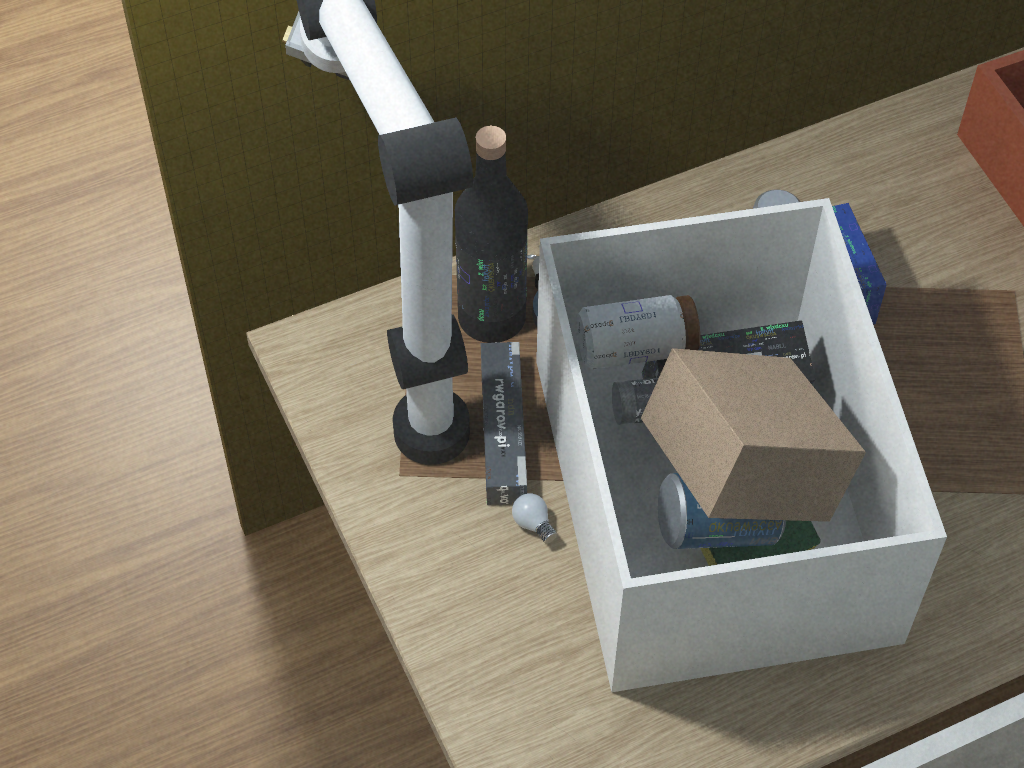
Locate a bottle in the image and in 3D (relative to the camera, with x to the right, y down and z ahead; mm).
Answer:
(491,246), at (-21, -142, 1991)

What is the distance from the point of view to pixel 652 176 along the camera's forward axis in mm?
2687

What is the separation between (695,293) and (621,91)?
0.535m

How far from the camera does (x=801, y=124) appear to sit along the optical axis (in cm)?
274.8

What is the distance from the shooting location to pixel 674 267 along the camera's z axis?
200.7 centimetres

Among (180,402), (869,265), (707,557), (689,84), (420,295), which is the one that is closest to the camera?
(420,295)

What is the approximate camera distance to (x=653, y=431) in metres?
1.881

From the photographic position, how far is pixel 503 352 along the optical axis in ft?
6.836

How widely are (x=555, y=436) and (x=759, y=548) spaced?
255 mm

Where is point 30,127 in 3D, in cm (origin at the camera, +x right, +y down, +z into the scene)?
(-85.1, -45.3, 341.6)

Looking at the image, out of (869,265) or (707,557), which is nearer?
(707,557)

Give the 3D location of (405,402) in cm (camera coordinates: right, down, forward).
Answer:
(-11.3, 2.0, 205.0)

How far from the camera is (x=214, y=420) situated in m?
3.078

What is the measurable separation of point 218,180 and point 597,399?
1.805 feet

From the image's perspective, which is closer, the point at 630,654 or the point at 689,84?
the point at 630,654

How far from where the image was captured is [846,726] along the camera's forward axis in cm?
188.8

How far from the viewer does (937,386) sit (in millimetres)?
2107

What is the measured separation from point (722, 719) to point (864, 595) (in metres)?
0.193

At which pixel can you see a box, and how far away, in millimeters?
(751, 436), 1768 millimeters
